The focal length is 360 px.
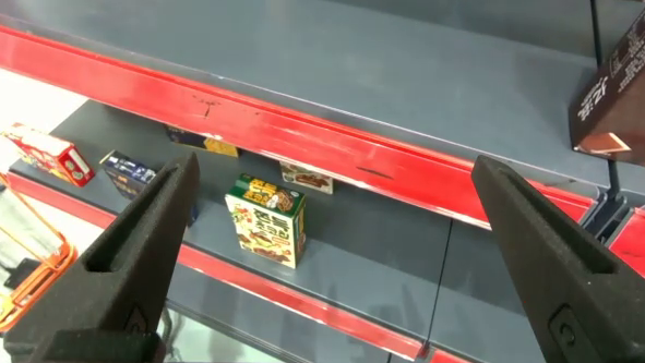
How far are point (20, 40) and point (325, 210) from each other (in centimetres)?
51.0

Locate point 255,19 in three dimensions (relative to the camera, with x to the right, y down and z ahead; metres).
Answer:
(-0.060, -0.149, 0.331)

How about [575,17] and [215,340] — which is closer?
[575,17]

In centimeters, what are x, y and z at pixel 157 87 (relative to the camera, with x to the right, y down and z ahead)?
(-12.9, -7.4, 28.5)

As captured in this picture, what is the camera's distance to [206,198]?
2.317 feet

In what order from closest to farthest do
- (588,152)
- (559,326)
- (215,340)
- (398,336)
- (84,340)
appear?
(84,340)
(559,326)
(588,152)
(398,336)
(215,340)

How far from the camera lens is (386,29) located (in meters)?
0.329

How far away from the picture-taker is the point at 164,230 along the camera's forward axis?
9.5 cm

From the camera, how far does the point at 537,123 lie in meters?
0.266

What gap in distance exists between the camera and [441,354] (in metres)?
0.575

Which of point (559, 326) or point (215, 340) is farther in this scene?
point (215, 340)

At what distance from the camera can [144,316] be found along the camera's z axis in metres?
0.084

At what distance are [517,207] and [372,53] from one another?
0.774 ft

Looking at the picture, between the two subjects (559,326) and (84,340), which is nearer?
(84,340)

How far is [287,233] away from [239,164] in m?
0.260

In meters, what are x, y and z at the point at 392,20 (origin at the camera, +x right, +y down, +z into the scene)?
(0.065, -0.150, 0.338)

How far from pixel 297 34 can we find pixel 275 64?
0.047 meters

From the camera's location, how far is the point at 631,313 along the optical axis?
0.072 meters

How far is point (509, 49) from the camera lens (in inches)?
12.56

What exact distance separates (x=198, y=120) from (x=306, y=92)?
0.091m

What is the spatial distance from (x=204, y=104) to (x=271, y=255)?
0.402m

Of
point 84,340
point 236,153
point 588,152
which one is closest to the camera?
point 84,340

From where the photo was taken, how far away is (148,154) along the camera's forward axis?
76.6 cm
